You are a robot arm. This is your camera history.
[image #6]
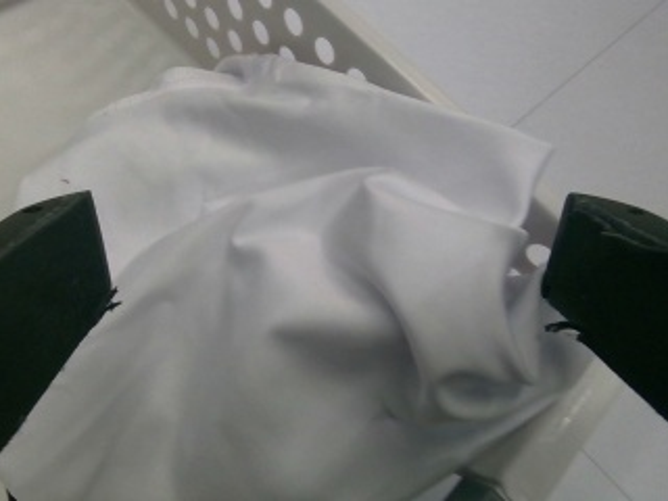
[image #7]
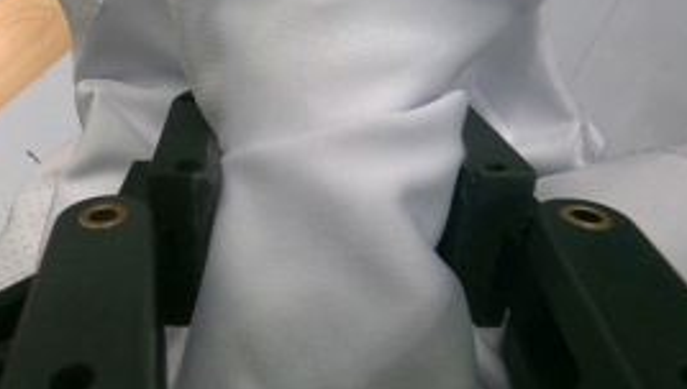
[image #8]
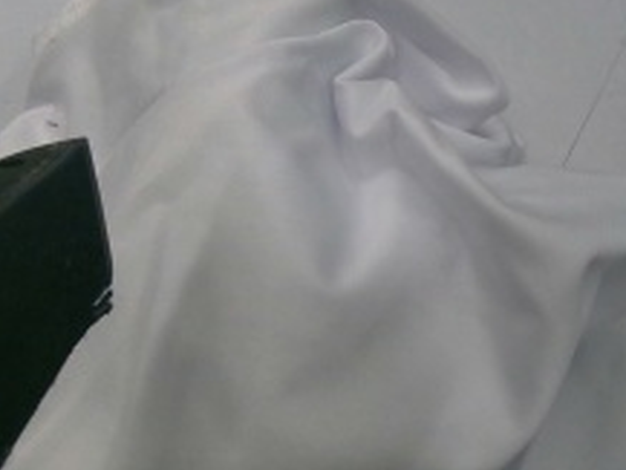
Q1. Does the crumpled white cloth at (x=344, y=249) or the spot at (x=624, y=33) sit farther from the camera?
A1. the spot at (x=624, y=33)

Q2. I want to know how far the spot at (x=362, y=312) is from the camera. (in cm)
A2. 12.4cm

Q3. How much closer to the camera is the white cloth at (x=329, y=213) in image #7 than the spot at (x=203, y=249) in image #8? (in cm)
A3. 4.5cm

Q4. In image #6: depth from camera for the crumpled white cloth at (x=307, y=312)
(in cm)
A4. 9.7cm

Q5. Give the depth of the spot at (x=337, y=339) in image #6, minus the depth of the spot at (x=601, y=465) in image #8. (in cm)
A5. -7.5cm

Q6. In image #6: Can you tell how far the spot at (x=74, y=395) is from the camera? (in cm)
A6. 10.8cm

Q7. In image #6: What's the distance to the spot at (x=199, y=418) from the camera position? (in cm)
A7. 10.5cm

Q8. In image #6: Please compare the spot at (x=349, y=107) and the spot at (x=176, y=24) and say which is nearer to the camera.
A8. the spot at (x=349, y=107)

